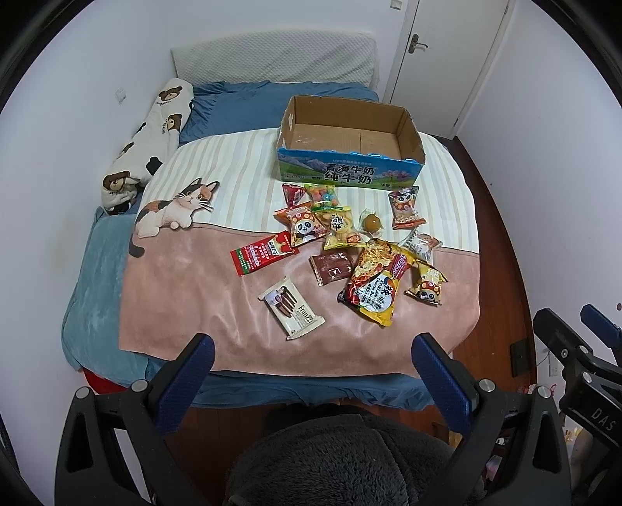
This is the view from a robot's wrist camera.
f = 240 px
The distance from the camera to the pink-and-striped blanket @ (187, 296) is 0.464m.
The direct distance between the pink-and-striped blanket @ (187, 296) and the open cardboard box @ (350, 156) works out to 0.470m.
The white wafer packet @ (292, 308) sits 0.476m from the camera.
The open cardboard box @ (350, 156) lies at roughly 0.487m from the camera.
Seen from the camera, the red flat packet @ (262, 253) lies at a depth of 0.515m.
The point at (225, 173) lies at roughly 0.576m from the camera.
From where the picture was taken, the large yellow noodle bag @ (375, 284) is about 0.486m away.
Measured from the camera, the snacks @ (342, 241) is 0.521m away.
